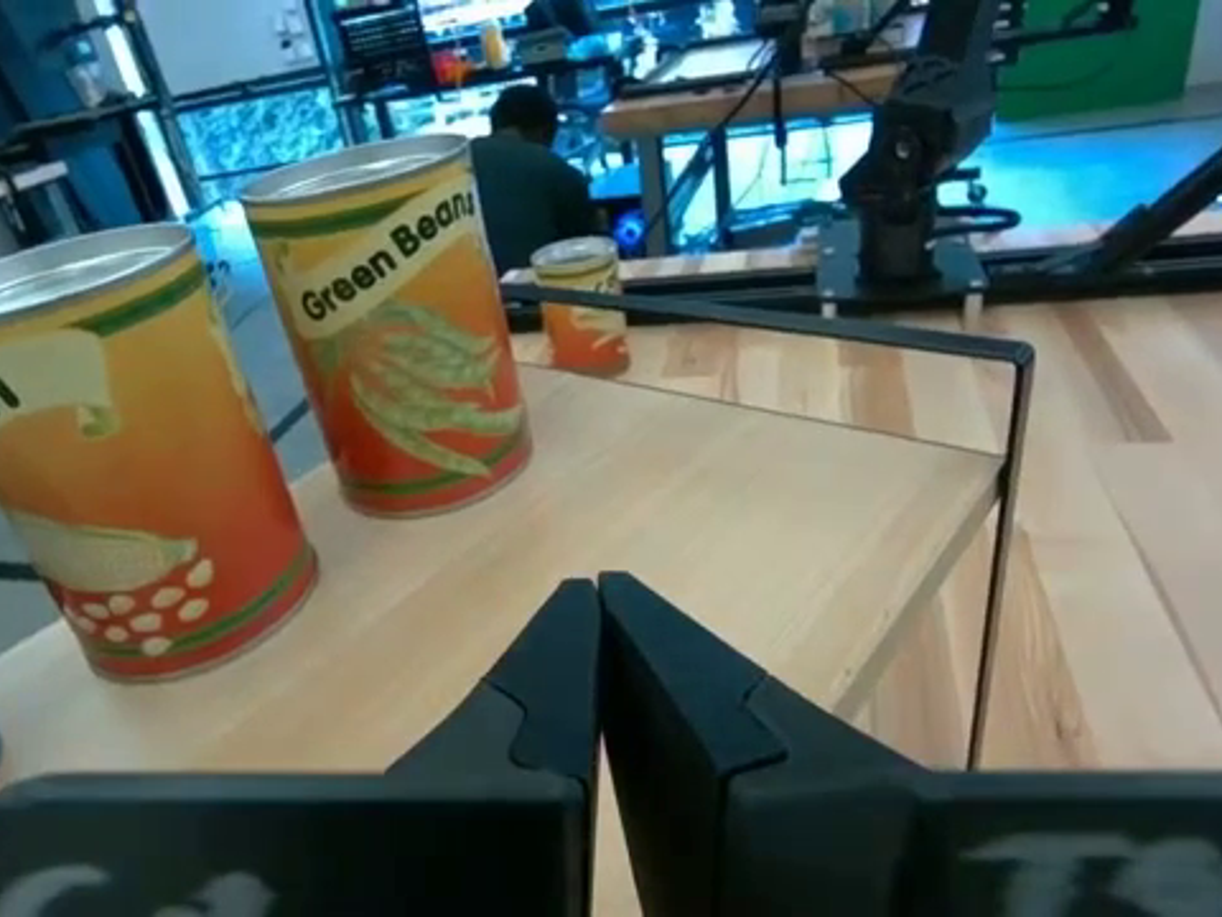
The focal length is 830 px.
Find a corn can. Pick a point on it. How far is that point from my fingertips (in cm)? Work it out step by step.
Where the fingertips would meet: pixel (591, 611), depth ≈ 11.0 cm
Corn can: pixel (110, 459), depth ≈ 18.0 cm
Forward = object depth - fingertip depth = 18.0 - 11.0 = 7.0 cm
Right of the fingertips ≈ -9.8 cm
Down from the fingertips ≈ -2.1 cm
Total distance = sqrt(forward^2 + right^2 + down^2) = sqrt(7.0^2 + (-9.8)^2 + (-2.1)^2) = 12.2 cm
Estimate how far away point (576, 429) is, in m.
0.285
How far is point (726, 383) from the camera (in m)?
0.622
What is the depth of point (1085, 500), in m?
0.429
